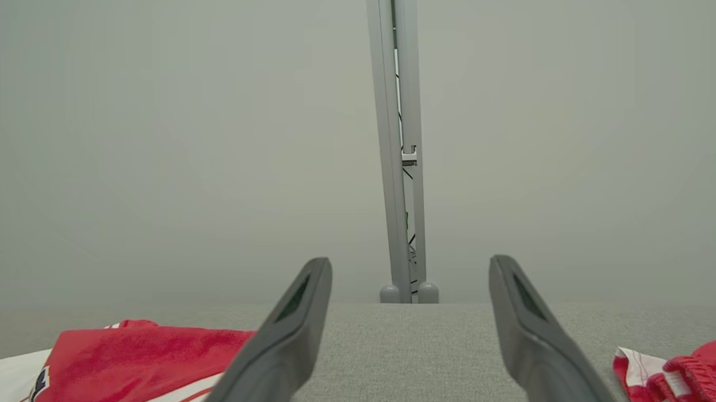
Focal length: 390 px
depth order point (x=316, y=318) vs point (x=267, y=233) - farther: point (x=267, y=233)
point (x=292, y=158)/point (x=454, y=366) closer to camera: point (x=454, y=366)
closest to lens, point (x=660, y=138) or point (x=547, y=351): point (x=547, y=351)
